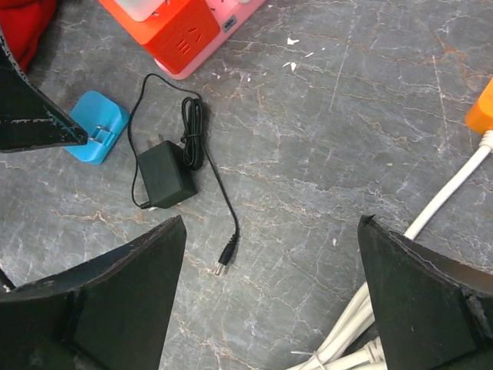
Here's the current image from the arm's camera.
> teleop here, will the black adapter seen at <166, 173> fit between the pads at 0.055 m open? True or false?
True
